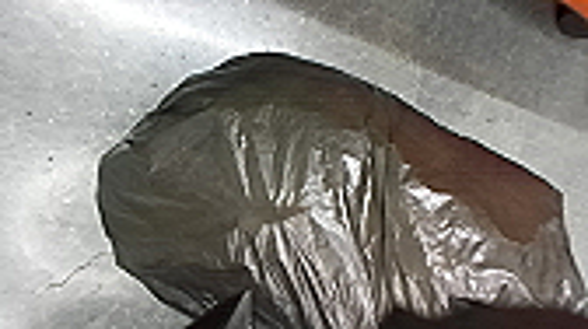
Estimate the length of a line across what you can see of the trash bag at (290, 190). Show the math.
True size ≈ 33.2 cm
Edge pixels: (99, 190), (554, 190)
Size in the image = 554 - 99 = 455 px
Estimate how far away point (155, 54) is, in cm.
33.8
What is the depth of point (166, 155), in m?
0.199
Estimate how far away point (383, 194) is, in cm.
18.7
